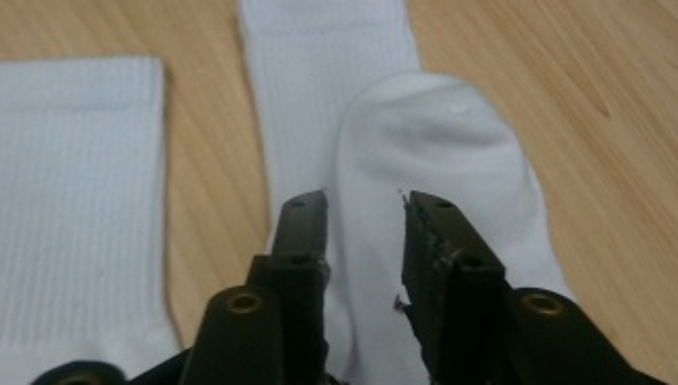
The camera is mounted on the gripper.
* **the folded sock at pixel (423, 170) camera range:** 162 mm
* **sensor-to-surface at (539, 221) distance:** 172 mm
* **the surface at (459, 140) range from camera:** 165 mm
* **more distant: the surface at (210, 13) or the surface at (121, 254):** the surface at (210, 13)
